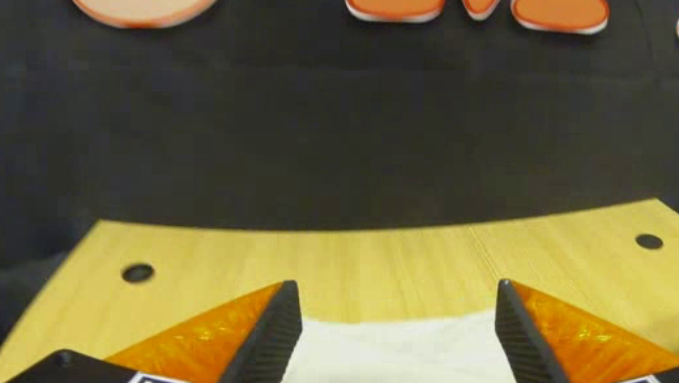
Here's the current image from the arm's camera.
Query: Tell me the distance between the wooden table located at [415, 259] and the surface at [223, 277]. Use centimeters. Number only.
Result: 27.6
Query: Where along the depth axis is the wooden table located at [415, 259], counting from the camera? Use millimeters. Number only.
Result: 602
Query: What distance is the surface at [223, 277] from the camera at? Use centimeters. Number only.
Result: 57.2
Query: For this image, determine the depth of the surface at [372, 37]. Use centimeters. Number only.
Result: 45.7
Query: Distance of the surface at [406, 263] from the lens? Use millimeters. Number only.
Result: 599
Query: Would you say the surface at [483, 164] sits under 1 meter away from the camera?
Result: yep
